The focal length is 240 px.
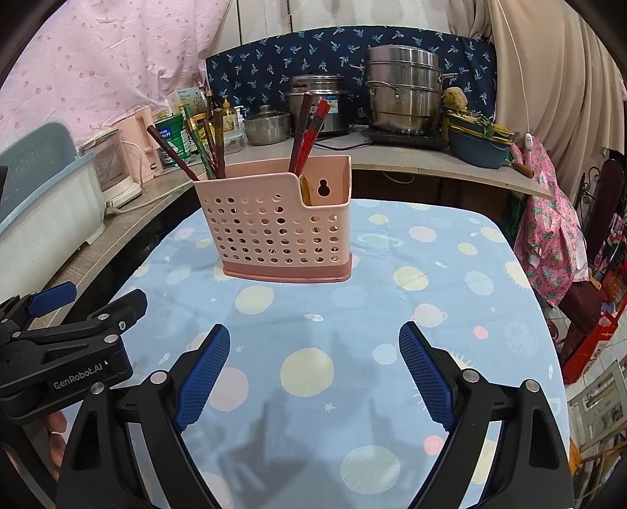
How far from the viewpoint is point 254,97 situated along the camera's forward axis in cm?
101.5

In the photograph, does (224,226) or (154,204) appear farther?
(154,204)

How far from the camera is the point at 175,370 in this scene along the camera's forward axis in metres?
0.07

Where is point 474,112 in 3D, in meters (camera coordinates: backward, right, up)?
(-0.733, 0.693, 0.653)

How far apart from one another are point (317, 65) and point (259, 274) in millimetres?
1057

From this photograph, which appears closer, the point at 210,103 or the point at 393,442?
the point at 393,442

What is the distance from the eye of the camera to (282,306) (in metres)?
0.28

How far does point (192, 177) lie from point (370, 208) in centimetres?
32.4

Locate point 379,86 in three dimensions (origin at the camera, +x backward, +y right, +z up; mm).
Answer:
(-608, 205, 567)

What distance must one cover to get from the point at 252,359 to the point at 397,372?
0.15m

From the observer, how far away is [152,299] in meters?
0.31

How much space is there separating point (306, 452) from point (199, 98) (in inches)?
55.46

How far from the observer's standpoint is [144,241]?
0.54m

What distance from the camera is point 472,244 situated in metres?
0.34

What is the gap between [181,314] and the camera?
11.18 inches

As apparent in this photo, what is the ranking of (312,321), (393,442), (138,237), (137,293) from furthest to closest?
(138,237) > (312,321) > (393,442) > (137,293)

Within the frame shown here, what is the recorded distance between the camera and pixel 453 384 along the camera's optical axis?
6.2 cm
